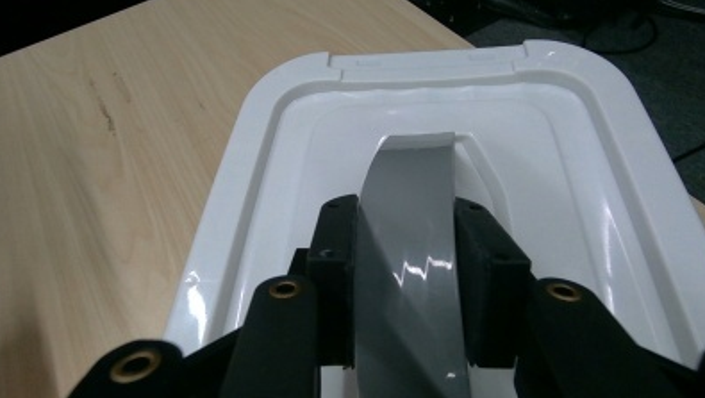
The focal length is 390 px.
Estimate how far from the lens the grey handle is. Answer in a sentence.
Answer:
Seen from the camera, the grey handle lies at a depth of 83 millimetres.
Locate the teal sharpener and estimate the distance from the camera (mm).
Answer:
The camera can't see the teal sharpener from here.
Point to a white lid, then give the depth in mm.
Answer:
254,154, 169 millimetres
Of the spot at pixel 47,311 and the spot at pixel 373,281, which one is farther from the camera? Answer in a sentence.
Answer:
Seen from the camera, of the spot at pixel 373,281 and the spot at pixel 47,311 the further one is the spot at pixel 47,311.
